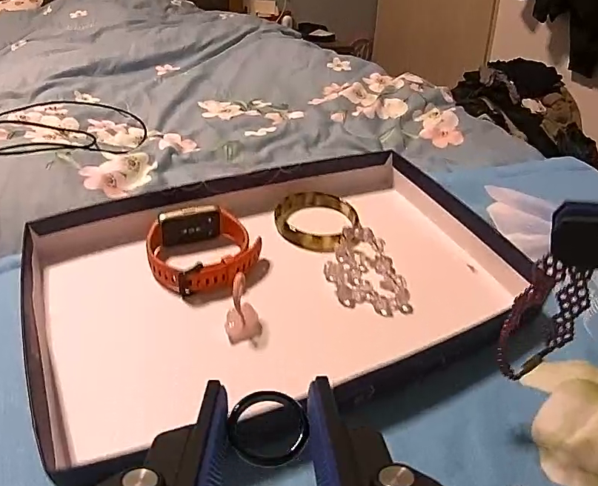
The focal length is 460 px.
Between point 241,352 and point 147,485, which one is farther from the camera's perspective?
point 241,352

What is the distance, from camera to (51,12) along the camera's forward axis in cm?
148.3

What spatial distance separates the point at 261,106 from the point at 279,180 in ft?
1.968

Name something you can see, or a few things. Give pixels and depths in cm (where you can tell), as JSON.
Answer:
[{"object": "pale pink trinket", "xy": [243, 321], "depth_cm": 24.2}, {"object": "black ring", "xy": [268, 421]}, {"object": "tray", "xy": [449, 348], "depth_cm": 22.4}, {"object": "duvet", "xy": [129, 47], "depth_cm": 108.6}, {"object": "orange watch", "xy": [204, 255]}, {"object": "clear crystal bead chain", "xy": [367, 270]}]

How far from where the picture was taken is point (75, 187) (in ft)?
1.594

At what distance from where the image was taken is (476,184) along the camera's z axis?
16.87 inches

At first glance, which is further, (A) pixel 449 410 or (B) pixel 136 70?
(B) pixel 136 70

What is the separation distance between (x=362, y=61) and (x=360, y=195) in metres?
0.833

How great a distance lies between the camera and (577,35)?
51.41 inches

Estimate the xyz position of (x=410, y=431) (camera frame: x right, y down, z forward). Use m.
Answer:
(0.056, 0.091, 0.206)

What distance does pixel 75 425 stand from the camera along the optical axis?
0.188 m

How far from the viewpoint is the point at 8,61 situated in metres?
0.986

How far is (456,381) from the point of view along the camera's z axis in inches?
9.21

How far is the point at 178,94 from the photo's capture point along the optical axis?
3.069 ft

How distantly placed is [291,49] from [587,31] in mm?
1054

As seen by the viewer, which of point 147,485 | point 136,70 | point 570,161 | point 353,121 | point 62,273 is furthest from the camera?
point 136,70

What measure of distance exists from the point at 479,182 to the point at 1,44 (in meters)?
1.700

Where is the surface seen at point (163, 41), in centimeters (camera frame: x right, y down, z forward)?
(-37.1, -57.7, 116.1)
